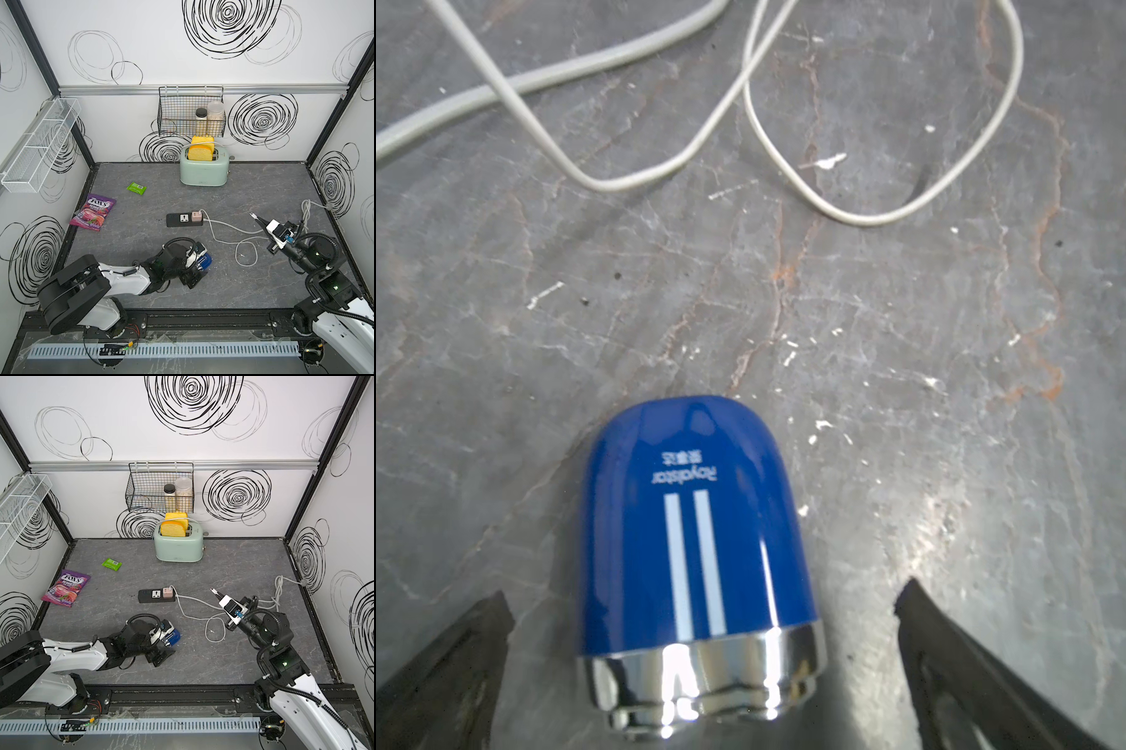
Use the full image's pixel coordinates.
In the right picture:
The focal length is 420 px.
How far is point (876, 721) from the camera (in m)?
0.109
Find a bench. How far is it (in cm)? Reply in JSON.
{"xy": [1012, 388], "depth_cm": 14.7}
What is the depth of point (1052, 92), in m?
0.211
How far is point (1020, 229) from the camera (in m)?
0.176
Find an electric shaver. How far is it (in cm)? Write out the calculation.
Position in the image: (697, 551)
Edges: (581, 583), (802, 544)
Size in the image = sqrt((802 - 581)^2 + (583 - 544)^2) = 224 px
Real size ≈ 5.2 cm
Depth = focal length * real size / size in the image = 420 * 5.2 / 224 = 9.8 cm
